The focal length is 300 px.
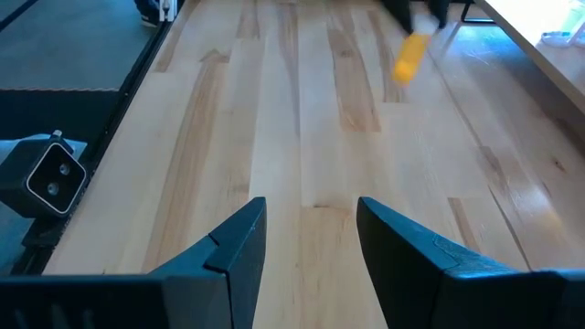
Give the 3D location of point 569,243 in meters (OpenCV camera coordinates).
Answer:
(0.225, 0.063, 0.240)

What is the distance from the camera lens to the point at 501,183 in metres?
0.28

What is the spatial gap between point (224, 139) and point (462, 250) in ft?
0.84

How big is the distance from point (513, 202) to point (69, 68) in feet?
1.66

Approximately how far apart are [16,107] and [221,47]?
0.24m

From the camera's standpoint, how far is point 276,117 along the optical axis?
0.32 m

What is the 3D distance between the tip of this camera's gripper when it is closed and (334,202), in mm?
150

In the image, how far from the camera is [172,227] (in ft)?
0.77

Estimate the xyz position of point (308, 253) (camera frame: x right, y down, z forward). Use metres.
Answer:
(0.013, 0.067, 0.227)

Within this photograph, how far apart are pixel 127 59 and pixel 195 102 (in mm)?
130

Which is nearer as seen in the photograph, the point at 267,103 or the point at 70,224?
the point at 70,224

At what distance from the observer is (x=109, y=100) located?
12.78 inches

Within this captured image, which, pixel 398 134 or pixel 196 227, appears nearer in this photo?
pixel 196 227

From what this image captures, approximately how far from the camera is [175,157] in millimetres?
280

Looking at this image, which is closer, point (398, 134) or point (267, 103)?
point (398, 134)

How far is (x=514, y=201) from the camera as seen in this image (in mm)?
264

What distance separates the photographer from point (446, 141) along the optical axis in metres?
0.31

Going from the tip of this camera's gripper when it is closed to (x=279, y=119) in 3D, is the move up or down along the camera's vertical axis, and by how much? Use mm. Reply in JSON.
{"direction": "up", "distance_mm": 68}

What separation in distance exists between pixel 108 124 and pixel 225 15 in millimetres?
267

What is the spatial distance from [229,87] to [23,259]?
24.2 cm

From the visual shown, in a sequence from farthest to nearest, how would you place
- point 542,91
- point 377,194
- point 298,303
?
point 542,91 > point 377,194 > point 298,303

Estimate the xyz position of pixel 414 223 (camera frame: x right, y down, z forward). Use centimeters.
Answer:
(3.4, 1.6, 8.3)

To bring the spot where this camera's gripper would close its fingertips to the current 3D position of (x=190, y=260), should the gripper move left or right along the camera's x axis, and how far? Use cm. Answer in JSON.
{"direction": "left", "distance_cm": 3.2}

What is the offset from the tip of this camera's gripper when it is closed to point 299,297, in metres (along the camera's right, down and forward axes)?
(-0.005, 0.073, 0.097)

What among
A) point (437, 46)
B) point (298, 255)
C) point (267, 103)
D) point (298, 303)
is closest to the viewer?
point (298, 303)

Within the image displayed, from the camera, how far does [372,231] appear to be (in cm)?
9.1

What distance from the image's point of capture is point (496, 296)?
45 millimetres
